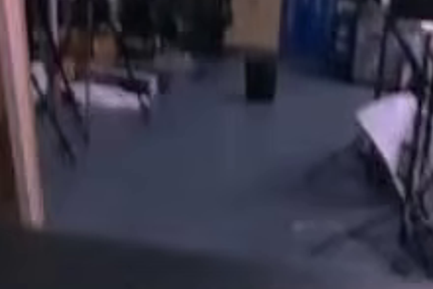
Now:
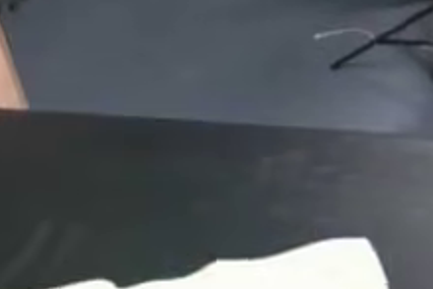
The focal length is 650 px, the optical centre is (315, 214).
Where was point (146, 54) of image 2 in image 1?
[145, 226]
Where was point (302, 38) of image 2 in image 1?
[283, 226]
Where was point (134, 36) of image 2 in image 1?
[136, 210]
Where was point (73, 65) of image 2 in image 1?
[79, 229]
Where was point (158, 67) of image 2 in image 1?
[154, 238]
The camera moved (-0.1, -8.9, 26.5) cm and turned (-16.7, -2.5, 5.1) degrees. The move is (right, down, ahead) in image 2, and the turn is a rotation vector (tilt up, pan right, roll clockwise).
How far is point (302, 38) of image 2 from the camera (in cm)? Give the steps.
Match in image 1: (283, 226)
Lens distortion: small
Without the rotation = (283, 226) rotated by (16.7, 2.5, -5.1) degrees = (303, 34)
Disparity in y = 34 - 38 = -4 px, too small to triangulate
Depth: about 247.5 cm
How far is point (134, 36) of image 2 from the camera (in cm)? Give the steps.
Match in image 1: (136, 210)
Lens distortion: small
Without the rotation = (136, 210) rotated by (16.7, 2.5, -5.1) degrees = (151, 32)
Disparity in x = 151 - 134 = 17 px
Pixels from centre = 151 - 315 = -164 px
Depth = (focal length * move right - pixels from centre * move ahead) / disparity = (650 * (-0.1) - (-164) * 26.5) / 17 = (-65 - (-4346)) / 17 = 4281 / 17 = 251.8 cm
